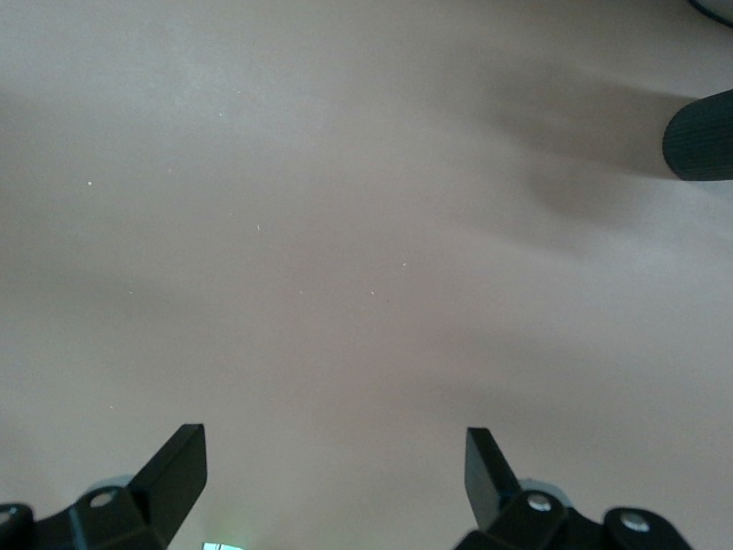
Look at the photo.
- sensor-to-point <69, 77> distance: 54.0 cm.
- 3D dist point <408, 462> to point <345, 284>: 27.1 cm.
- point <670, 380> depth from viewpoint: 59.5 cm.
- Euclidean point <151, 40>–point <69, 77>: 11.4 cm.
